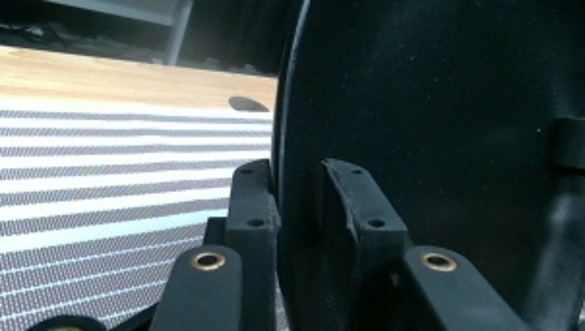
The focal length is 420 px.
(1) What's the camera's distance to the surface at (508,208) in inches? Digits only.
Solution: 7.6
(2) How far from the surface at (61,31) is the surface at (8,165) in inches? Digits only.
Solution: 75.1
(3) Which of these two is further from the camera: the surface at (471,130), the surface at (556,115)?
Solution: surface at (556,115)
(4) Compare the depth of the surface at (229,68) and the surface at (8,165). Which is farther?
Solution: surface at (229,68)
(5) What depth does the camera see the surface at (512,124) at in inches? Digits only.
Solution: 7.4
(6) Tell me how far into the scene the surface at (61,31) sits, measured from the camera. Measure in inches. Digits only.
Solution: 71.7
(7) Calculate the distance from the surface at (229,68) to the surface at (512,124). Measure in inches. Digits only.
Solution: 94.3
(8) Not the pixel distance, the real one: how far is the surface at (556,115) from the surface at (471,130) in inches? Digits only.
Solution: 2.3
